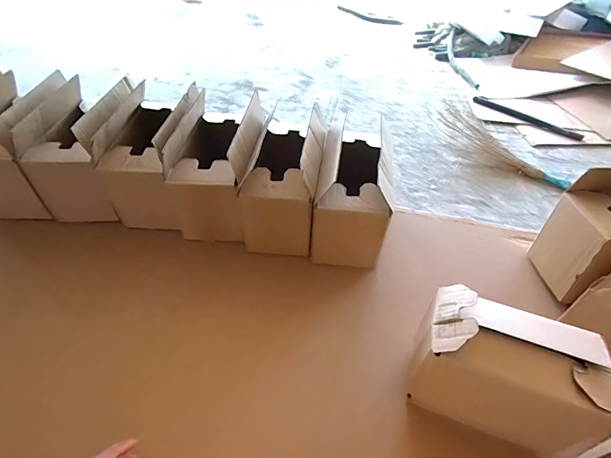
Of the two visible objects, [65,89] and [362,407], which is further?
[65,89]

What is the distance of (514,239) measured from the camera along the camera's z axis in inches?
30.61

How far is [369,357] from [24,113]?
0.733m

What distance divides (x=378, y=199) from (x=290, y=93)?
2.236m

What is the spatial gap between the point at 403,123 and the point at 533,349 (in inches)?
87.68

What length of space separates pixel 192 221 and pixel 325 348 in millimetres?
351

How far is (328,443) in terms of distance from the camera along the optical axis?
0.514 m

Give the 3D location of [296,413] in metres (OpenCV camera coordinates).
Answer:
(-0.014, 0.280, 0.549)

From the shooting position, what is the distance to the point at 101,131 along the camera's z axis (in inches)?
25.07

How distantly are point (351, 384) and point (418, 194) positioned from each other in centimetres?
162.0

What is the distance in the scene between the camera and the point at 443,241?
2.587 feet

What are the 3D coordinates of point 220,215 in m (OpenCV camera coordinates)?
(-0.160, -0.026, 0.685)

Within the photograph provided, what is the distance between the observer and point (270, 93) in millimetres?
2663

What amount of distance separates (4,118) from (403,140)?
2.101 metres

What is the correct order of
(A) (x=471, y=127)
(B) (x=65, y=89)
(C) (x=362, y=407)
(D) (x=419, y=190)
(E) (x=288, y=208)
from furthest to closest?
(A) (x=471, y=127) > (D) (x=419, y=190) > (B) (x=65, y=89) > (E) (x=288, y=208) > (C) (x=362, y=407)

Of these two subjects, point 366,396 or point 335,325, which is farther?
point 335,325

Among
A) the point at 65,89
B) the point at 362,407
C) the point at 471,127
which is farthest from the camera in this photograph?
the point at 471,127

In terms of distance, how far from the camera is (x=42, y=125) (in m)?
0.687

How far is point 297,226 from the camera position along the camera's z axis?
0.665 meters

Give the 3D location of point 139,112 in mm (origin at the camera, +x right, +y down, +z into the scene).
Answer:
(-344, -240, 747)

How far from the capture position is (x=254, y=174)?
2.113ft

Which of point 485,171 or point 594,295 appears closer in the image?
point 594,295

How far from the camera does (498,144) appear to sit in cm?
220.1
